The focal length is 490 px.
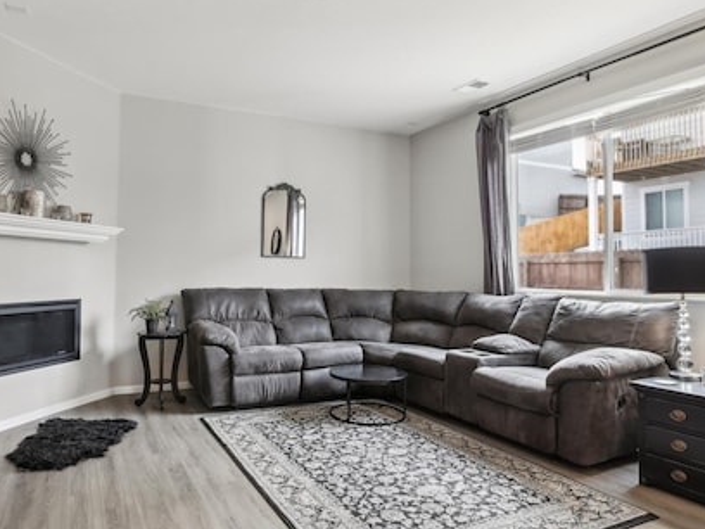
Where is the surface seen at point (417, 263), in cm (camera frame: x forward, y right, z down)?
(592, 73, 0)

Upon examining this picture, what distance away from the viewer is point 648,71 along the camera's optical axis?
374 centimetres

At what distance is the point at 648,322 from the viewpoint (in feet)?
11.0

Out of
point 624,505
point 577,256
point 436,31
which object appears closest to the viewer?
point 624,505

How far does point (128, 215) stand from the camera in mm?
4289

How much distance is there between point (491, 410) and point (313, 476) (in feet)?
4.52

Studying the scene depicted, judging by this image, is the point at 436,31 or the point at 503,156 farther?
the point at 503,156

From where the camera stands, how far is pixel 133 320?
4275 mm

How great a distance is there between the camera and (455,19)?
3293 mm

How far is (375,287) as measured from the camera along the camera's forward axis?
5.80 meters

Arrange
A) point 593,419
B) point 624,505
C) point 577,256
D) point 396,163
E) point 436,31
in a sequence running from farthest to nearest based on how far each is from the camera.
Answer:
point 396,163, point 577,256, point 436,31, point 593,419, point 624,505

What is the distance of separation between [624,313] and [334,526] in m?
2.48

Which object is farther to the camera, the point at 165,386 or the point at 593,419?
the point at 165,386

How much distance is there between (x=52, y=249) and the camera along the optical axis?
11.6 ft

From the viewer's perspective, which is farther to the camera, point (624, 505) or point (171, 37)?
point (171, 37)

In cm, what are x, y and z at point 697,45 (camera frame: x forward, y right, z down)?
(349, 218, -139)

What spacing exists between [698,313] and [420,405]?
1.98 meters

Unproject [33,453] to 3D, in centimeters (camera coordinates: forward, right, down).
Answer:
(259, -187, 111)

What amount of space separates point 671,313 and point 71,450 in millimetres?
3826

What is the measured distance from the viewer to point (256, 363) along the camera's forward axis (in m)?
3.86

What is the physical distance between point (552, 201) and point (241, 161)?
9.87ft

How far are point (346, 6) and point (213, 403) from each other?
295cm

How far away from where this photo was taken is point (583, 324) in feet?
11.9
